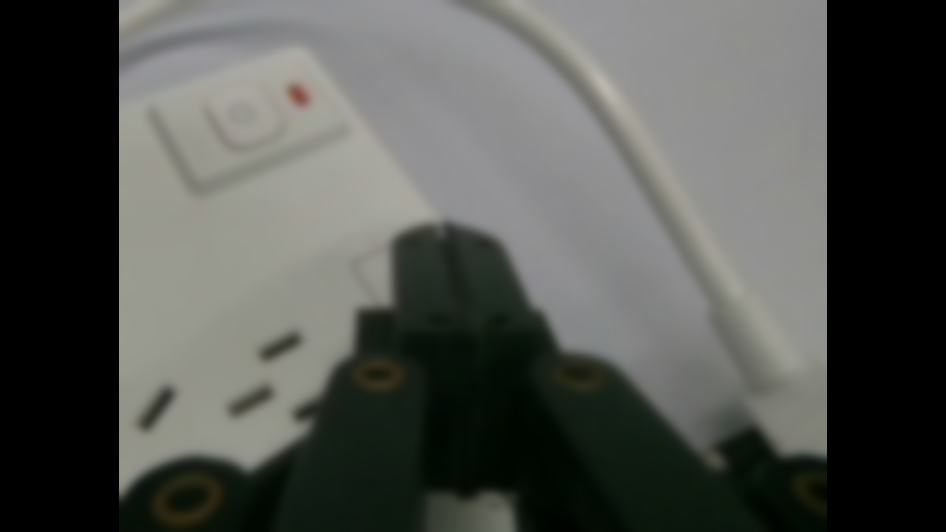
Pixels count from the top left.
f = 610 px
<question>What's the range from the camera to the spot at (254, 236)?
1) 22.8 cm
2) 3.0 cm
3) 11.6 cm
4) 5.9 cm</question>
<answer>3</answer>
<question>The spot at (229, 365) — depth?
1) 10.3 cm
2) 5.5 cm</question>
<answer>1</answer>
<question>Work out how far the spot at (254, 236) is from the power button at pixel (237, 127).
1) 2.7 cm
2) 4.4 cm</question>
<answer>1</answer>
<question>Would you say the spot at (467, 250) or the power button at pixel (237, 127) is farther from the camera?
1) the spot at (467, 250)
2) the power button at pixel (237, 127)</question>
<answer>2</answer>
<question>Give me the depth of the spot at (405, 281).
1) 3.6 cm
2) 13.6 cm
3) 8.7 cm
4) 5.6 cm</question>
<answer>3</answer>
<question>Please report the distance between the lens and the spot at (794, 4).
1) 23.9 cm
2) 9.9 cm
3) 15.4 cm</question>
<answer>1</answer>
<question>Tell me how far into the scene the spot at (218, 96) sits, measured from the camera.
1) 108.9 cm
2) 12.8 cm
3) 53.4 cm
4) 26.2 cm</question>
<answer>2</answer>
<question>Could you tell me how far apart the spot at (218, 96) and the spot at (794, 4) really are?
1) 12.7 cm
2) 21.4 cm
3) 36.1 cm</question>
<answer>2</answer>
